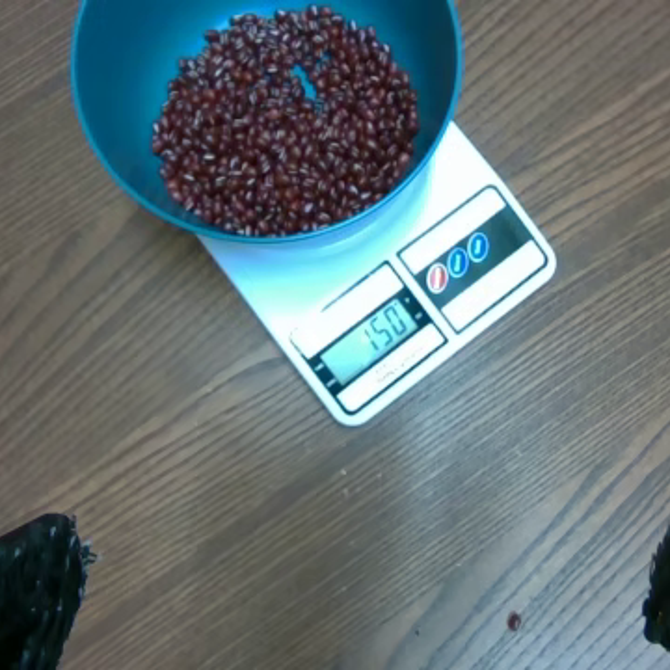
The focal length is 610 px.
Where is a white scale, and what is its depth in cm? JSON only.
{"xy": [373, 298], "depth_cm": 32.9}
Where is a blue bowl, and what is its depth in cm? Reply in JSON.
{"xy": [134, 34], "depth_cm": 28.7}
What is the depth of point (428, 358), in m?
0.331
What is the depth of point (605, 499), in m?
0.337
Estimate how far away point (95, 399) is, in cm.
33.9
